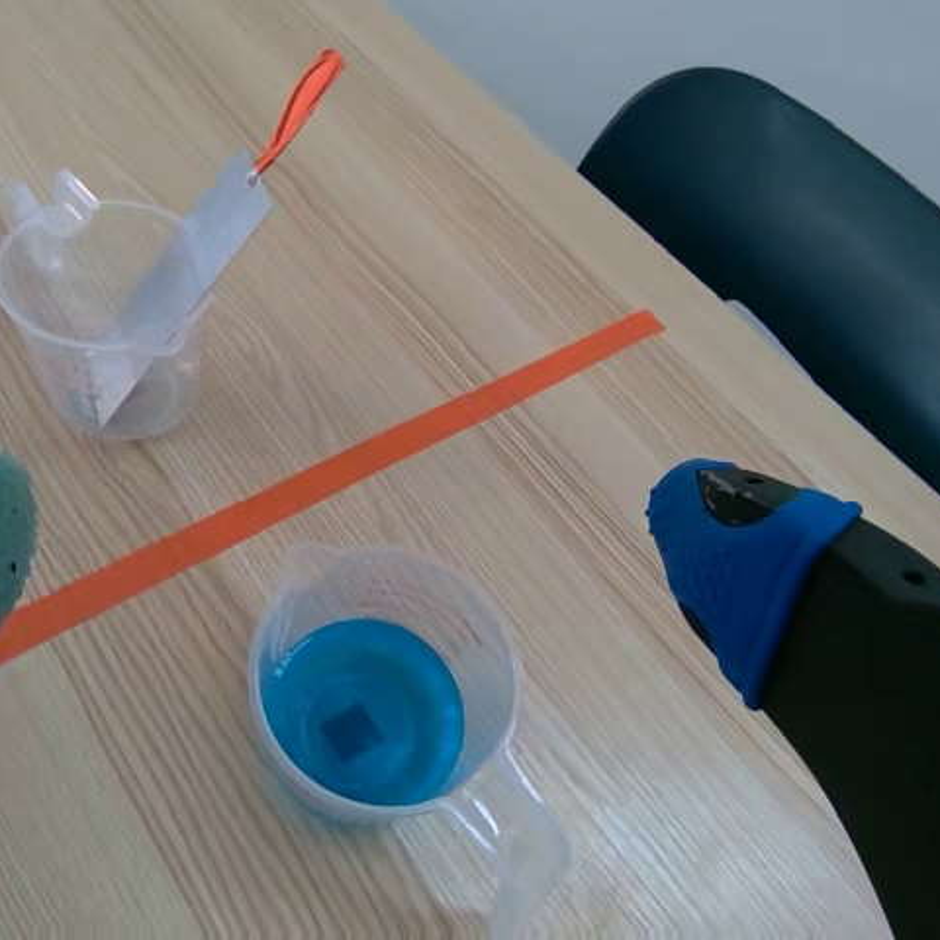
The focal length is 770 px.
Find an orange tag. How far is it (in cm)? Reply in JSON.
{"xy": [322, 69], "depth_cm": 30.3}
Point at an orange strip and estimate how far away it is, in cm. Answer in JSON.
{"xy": [122, 578], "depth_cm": 35.1}
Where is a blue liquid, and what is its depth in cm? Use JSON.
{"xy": [361, 704], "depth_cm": 32.8}
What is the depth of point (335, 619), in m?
0.32
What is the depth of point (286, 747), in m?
0.31
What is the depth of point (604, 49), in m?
0.78
